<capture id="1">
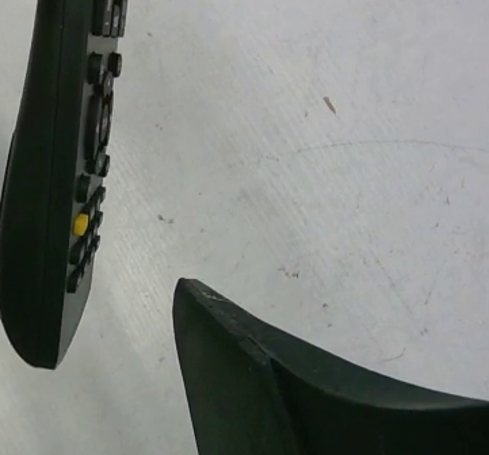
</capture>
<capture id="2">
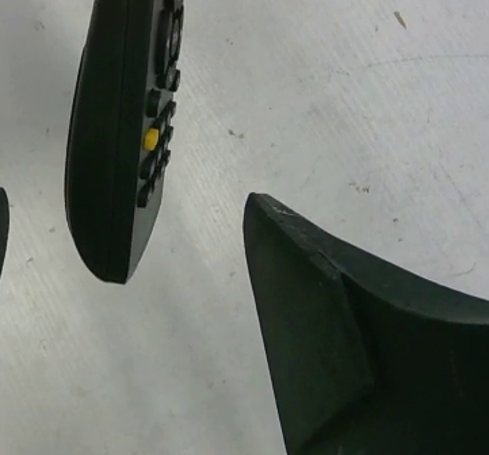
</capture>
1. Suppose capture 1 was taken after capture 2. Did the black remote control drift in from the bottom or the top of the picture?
The top
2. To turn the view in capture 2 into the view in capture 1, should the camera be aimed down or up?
Up
